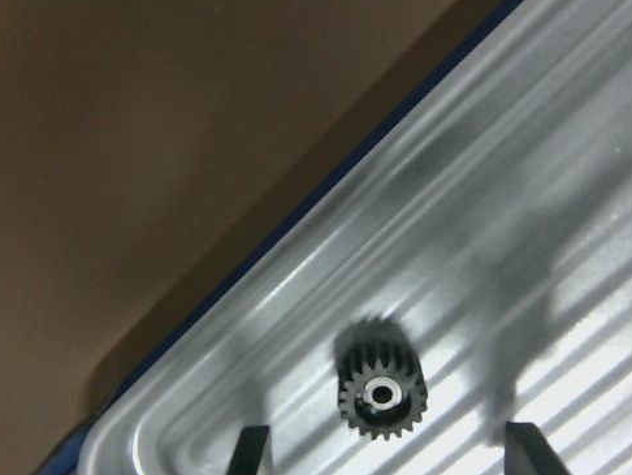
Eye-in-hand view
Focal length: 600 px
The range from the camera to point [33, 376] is 164 millimeters.
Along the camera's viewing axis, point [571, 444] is 155 millimeters out.
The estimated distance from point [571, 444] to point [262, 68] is 123 millimeters.
